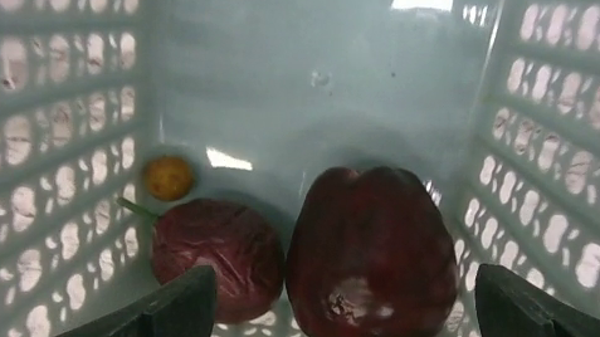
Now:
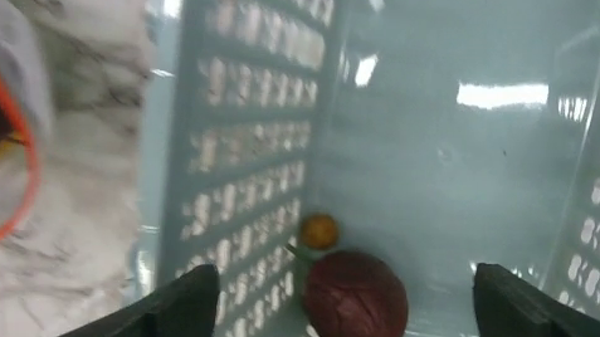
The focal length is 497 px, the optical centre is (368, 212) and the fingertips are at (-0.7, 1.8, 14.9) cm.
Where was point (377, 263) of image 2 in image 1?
[240, 210]
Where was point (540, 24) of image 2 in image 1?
out of view
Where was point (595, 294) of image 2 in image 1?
[491, 248]
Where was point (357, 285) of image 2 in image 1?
[213, 239]
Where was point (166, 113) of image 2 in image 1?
out of view
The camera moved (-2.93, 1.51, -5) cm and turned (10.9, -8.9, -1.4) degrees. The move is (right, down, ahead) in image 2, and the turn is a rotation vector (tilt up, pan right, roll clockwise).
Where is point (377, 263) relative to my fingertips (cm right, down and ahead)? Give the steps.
Same point in image 1: (240, 210)
Lens distortion: small
Corrected for the turn = (240, 210) rotated by (-10.9, 8.9, 1.4) degrees = (317, 302)
Disparity in x = 317 - 377 = -60 px
Pixels from centre = 317 - 368 = -51 px
Depth = (focal length × move right - pixels from centre × move ahead) / disparity = (497 × (-2.93) - (-51) × (-5)) / (-60) = (-1456.21 - 255) / (-60) = -1711.21 / (-60) = 28.5 cm
Right of the camera = (x - centre x) × depth / focal length = (377 - 368) × 28.5 / 497 = 0.5 cm
Down from the camera = (y - centre y) × depth / focal length = (263 - 212) × 28.5 / 497 = 2.9 cm
From the fingertips = (right, down, depth) - fingertips = (0.5, 2.9, 28.5) - (-0.7, 1.8, 14.9) = (1.2, 1.1, 13.6) cm
Would closing now pinch that exact spot? no
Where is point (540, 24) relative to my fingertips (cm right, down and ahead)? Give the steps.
Same point in image 1: out of view, so can't triangulate
Depth ≈ 27.4 cm
Right of the camera ≈ 9.6 cm
Down from the camera ≈ -10.5 cm
From the fingertips = (right, down, depth) - fingertips = (9.6, -10.5, 27.4) - (-0.7, 1.8, 14.9) = (10.3, -12.3, 12.5) cm
Would closing now pinch that exact spot? no
